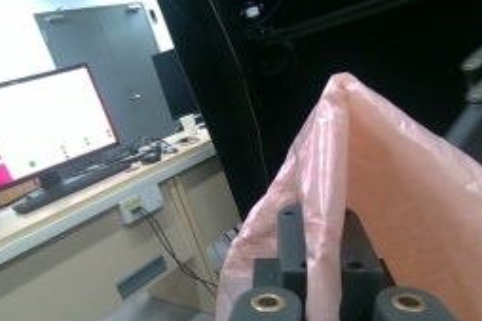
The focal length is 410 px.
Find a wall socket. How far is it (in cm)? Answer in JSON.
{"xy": [148, 198], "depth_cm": 150.6}
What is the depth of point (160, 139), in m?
2.012
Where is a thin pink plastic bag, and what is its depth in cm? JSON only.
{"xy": [435, 236], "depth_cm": 13.2}
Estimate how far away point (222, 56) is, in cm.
137.9
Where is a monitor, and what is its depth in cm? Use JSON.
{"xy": [12, 130], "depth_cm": 148.5}
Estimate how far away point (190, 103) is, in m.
2.130
